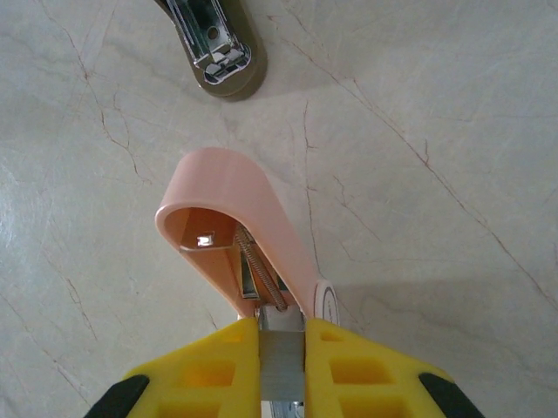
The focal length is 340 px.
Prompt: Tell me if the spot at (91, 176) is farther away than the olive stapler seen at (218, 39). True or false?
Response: true

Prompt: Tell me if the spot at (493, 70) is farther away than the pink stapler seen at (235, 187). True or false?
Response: true

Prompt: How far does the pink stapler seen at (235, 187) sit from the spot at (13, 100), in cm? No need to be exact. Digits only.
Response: 16

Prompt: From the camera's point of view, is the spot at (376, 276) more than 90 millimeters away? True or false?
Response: true

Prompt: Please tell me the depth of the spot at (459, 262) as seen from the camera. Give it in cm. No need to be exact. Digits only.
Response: 11

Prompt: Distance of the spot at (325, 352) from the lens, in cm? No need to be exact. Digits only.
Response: 7

